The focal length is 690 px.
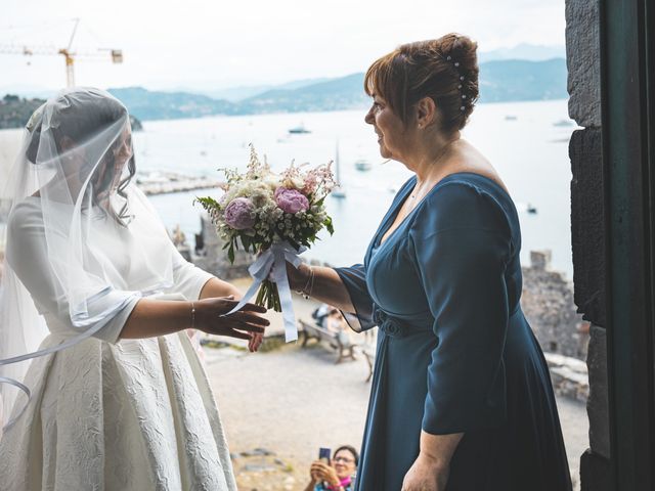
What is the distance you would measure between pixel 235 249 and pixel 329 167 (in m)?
0.40

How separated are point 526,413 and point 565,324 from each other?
12.9 m

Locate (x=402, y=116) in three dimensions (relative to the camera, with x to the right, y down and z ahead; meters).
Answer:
(0.16, -0.28, 1.50)

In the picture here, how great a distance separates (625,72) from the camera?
4.69ft

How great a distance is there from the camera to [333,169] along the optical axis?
1.86 meters

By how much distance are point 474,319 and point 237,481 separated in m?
5.94

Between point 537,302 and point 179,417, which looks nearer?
point 179,417

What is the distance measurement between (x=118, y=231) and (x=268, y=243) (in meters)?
0.43

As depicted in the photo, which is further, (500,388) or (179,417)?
(179,417)

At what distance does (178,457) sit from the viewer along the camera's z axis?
6.16 ft

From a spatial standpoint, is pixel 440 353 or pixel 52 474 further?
pixel 52 474

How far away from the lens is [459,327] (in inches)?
52.5

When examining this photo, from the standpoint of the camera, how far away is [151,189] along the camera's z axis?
31.2 feet

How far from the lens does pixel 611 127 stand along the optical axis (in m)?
1.47

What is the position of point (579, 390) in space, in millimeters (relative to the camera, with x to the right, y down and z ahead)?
(3361, 1929, 9195)

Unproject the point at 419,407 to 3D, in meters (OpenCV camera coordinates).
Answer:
(0.20, 0.36, 1.53)

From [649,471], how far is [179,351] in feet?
4.04

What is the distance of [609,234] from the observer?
150cm

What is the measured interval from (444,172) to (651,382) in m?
0.63

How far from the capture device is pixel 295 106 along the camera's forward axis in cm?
788

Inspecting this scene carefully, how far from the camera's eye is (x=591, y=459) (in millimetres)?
1628

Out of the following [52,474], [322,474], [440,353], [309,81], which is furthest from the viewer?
[309,81]

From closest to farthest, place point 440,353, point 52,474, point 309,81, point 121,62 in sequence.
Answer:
point 440,353 → point 52,474 → point 121,62 → point 309,81
